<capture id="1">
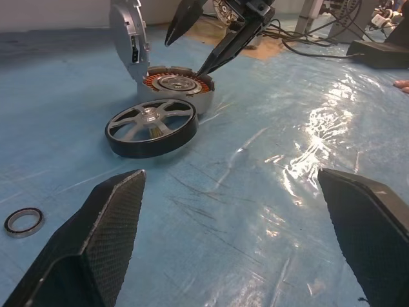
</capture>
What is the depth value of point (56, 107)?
0.267 meters
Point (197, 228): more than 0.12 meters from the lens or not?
yes
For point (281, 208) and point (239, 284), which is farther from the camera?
point (281, 208)
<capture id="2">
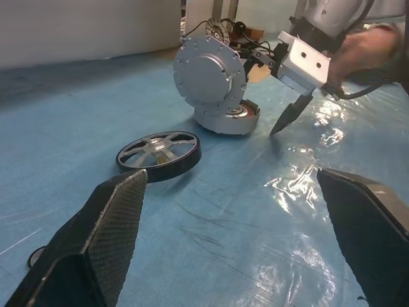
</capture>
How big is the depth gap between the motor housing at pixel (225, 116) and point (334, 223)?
0.231 meters
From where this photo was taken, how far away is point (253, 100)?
0.466 meters
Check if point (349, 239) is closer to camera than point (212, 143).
yes
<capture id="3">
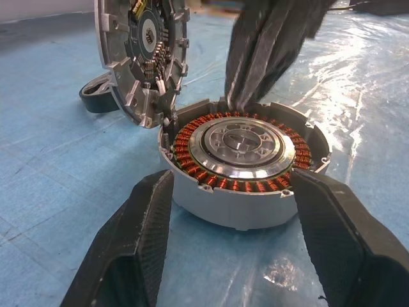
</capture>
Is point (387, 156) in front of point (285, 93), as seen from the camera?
yes
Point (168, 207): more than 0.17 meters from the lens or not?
no
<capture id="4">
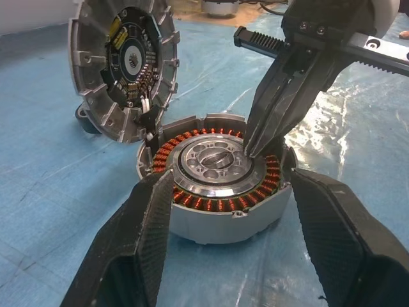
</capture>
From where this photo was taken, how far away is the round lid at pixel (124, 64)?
0.134 meters
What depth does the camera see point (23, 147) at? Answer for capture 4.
0.204 meters
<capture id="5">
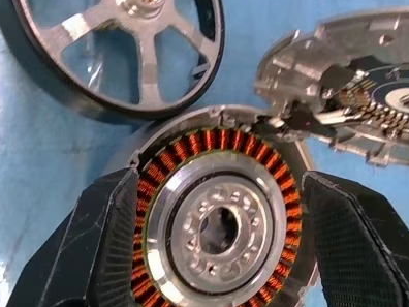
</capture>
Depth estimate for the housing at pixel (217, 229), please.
0.153 meters
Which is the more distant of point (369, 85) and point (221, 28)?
point (221, 28)
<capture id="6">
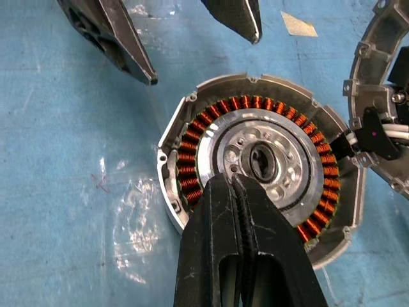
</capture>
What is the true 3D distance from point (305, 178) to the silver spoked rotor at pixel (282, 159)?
0.013 meters
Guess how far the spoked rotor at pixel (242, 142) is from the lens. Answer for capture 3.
0.144 meters
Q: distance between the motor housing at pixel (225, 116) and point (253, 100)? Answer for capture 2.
0.169 meters
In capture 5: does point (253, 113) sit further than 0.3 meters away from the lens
no
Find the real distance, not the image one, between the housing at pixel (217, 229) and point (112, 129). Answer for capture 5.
0.054 meters
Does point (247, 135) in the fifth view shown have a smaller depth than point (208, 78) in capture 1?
yes
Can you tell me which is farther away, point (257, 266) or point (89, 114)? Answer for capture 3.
point (89, 114)
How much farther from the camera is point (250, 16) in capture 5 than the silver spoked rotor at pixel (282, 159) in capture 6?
0.068 meters
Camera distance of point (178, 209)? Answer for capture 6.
0.106 meters
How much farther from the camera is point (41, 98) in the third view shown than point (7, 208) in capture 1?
0.081 meters
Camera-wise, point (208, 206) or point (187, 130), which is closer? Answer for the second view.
point (208, 206)
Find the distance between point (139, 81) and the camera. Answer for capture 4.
0.149 meters
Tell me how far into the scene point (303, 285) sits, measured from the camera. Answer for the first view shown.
0.146 meters
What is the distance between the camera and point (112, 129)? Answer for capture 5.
0.154 meters
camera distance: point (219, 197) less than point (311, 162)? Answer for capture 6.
yes
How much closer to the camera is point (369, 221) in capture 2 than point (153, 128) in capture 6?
0.071 meters
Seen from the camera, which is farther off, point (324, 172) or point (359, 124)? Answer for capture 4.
point (359, 124)
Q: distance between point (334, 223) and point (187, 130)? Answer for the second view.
0.265 meters
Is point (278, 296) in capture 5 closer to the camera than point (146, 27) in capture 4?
no
